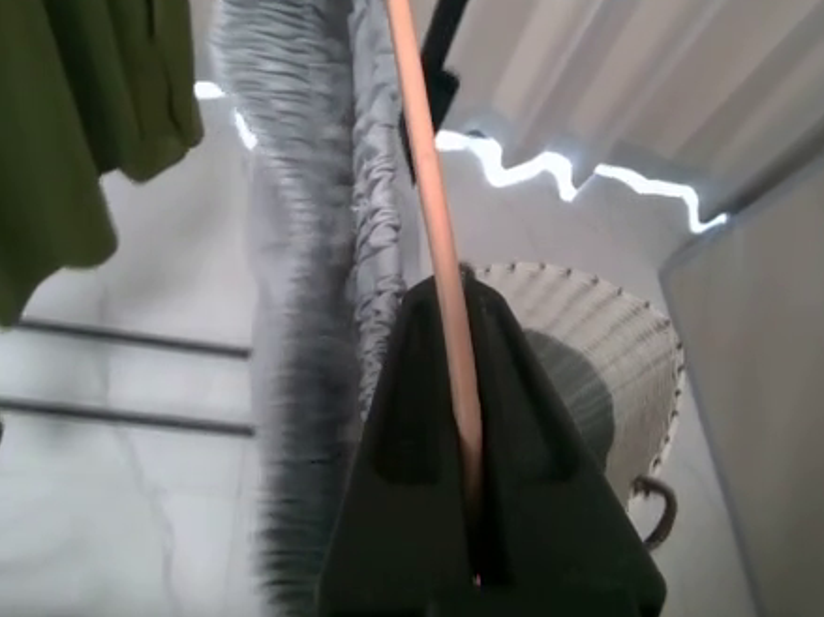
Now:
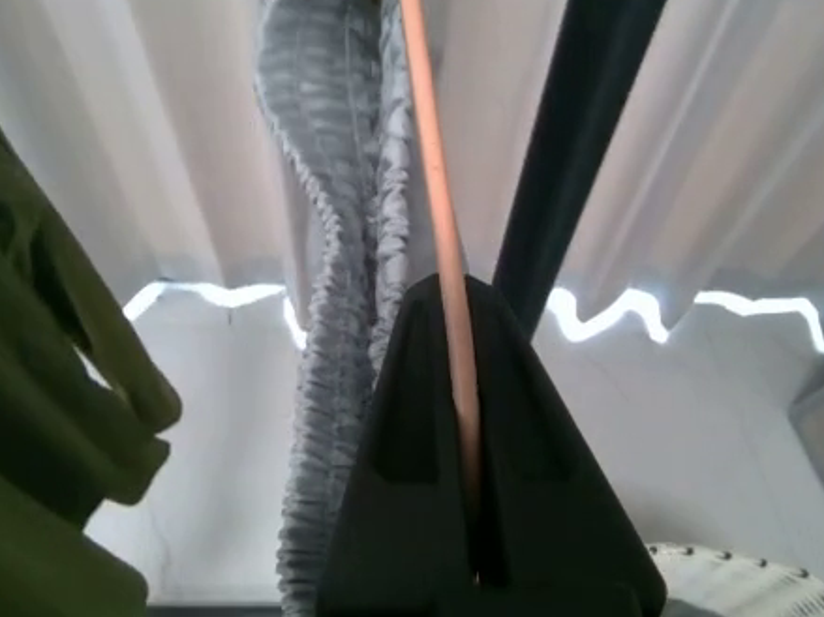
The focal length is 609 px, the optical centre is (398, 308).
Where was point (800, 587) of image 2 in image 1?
[642, 316]
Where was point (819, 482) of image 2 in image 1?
[670, 326]
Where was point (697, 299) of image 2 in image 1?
[601, 170]
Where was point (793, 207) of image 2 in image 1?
[694, 87]
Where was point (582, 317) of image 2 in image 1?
[505, 165]
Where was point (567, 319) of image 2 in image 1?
[492, 165]
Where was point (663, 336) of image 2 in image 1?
[570, 195]
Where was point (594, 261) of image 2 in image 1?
[524, 111]
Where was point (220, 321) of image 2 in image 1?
hidden
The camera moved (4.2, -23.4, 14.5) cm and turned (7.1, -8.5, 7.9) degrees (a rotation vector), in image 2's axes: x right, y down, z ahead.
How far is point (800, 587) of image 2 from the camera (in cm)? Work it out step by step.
In image 1: (642, 316)
Lens distortion: small
Corrected for the turn = (642, 316) rotated by (-7.1, 8.5, -7.9) degrees = (760, 352)
Parallax in y = 352 - 587 = -235 px
Pixels from centre = 352 - 308 = 44 px
Depth = (focal length * move down - pixels from centre * move ahead) / parallax = (609 * (-23.4) - 44 * 14.5) / (-235) = (-14250.6 - 638) / (-235) = -14888.6 / (-235) = 63.4 cm
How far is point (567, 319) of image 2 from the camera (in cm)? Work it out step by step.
In image 1: (492, 165)
Lens distortion: small
Corrected for the turn = (492, 165) rotated by (-7.1, 8.5, -7.9) degrees = (568, 222)
Parallax in y = 222 - 319 = -97 px
Pixels from centre = 222 - 308 = -86 px
Depth = (focal length * move down - pixels from centre * move ahead) / parallax = (609 * (-23.4) - (-86) * 14.5) / (-97) = (-14250.6 - (-1247)) / (-97) = -13003.6 / (-97) = 134.1 cm
